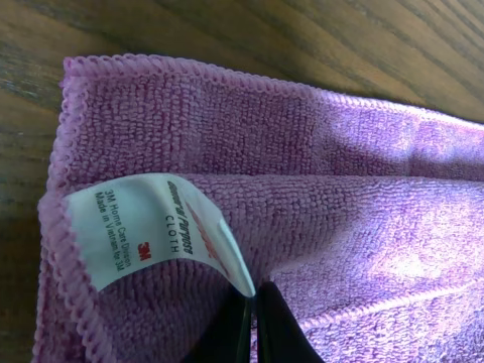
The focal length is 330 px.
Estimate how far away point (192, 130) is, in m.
0.085
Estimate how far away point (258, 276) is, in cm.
9.3
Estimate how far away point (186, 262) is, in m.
0.083
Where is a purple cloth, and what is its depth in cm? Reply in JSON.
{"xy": [395, 205], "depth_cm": 11.1}
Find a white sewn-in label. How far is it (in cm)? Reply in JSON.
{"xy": [146, 221], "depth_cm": 7.6}
